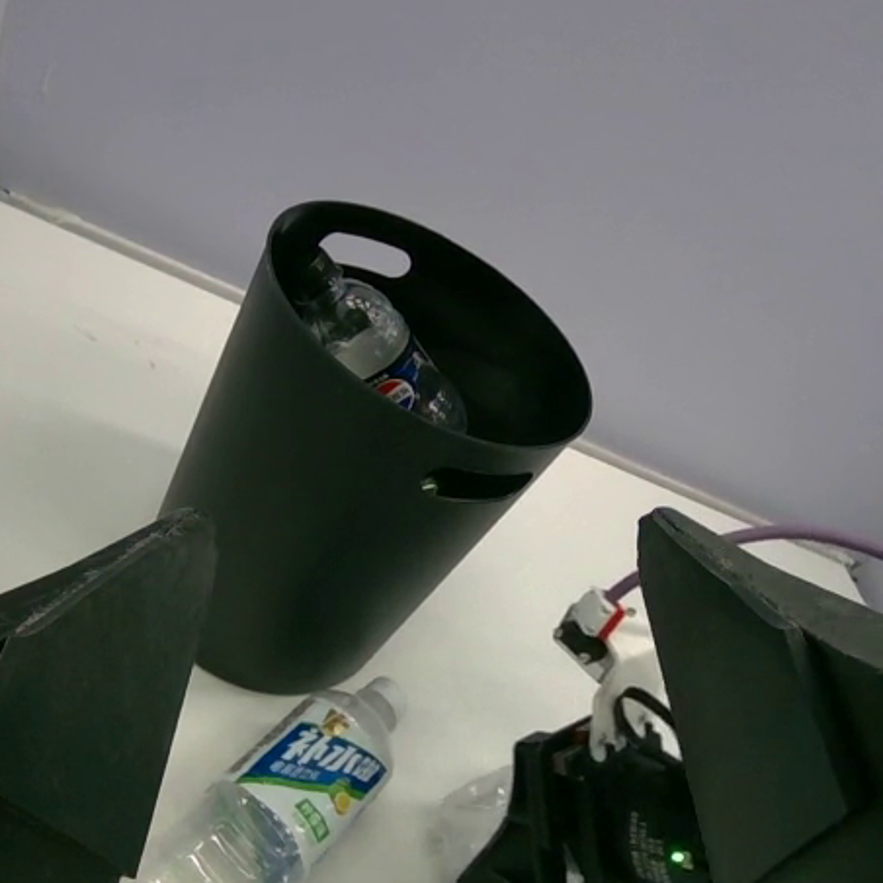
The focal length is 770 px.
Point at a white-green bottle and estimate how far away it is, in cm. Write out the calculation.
Position in the image: (284, 805)
Endpoints: (240, 761), (330, 844)
Span in pixels = sqrt((330 - 240)**2 + (844 - 761)**2) = 122 px
Physical span ~ 6.0 cm
Depth = focal length * physical span / span in pixels = 770 * 6.0 / 122 = 37.9 cm
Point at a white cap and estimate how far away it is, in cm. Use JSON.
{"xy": [383, 698], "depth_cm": 46.1}
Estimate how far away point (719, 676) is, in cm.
10.8
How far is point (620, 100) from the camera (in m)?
0.677
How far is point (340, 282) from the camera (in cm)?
44.4
